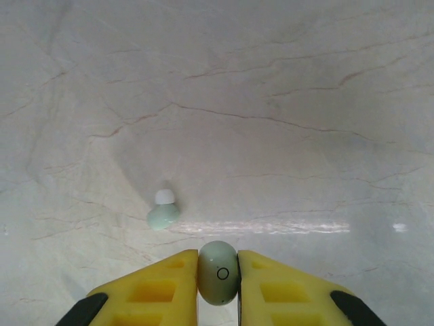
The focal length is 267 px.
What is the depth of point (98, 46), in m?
0.164
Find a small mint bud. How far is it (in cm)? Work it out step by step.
Position in the image: (217, 280)
Edge pixels: (218, 240), (218, 305)
Apparent size = 305 − 240 = 65 px
Real size ≈ 2.1 cm
Distance = focal length × real size ÷ apparent size = 267 × 2.1 ÷ 65 = 8.6 cm
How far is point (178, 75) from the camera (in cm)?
15.2
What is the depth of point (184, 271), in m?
0.074
